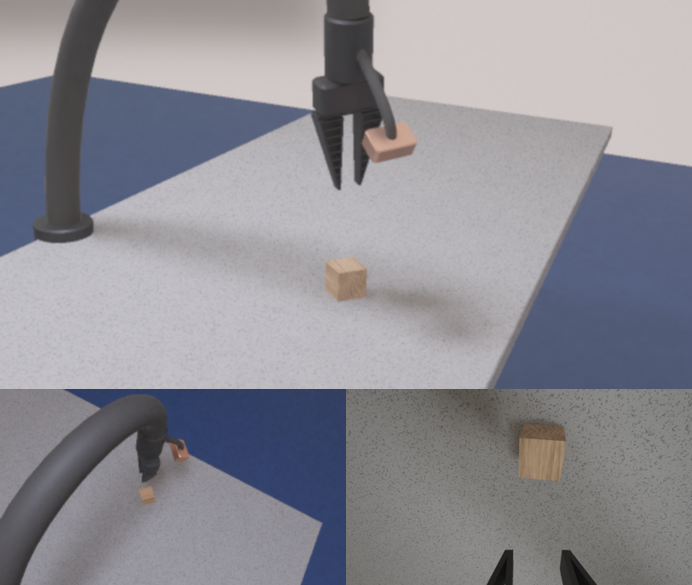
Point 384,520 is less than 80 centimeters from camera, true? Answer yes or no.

Yes.

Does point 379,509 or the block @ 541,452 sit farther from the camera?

point 379,509

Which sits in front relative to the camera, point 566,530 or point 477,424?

point 477,424

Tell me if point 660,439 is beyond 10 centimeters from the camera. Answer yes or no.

Yes.

